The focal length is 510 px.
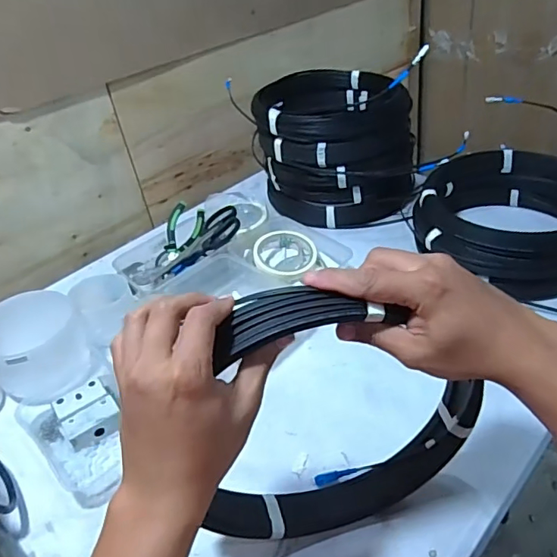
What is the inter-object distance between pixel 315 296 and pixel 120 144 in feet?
2.597

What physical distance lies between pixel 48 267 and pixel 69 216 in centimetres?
10.5

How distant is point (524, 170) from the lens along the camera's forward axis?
2.721ft

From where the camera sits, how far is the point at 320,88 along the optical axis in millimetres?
985

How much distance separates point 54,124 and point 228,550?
0.763 metres

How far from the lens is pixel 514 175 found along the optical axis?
0.848 metres

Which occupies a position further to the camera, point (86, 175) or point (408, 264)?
point (86, 175)

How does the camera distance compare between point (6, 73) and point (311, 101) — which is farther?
point (311, 101)

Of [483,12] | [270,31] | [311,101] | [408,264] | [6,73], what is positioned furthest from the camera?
[483,12]

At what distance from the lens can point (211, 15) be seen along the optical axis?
1.034m

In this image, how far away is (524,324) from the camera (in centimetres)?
32.3

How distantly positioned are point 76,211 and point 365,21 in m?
0.891

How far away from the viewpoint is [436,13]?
140.1 cm

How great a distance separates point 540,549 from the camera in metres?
1.087

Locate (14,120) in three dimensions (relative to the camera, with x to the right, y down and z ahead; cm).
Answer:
(-43.7, -26.2, 86.8)

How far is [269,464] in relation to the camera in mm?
559

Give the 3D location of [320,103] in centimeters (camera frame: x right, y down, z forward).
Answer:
(8.6, -34.8, 99.8)

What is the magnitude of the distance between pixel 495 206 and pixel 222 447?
74.3 cm

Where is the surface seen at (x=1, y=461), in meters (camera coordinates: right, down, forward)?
(-0.316, 0.210, 0.606)

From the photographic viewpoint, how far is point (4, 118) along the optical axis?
2.808 ft

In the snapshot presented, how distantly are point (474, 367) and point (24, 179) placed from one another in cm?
85.4

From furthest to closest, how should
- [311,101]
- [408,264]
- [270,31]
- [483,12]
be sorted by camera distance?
[483,12] > [270,31] > [311,101] > [408,264]

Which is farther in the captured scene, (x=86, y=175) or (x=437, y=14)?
(x=437, y=14)
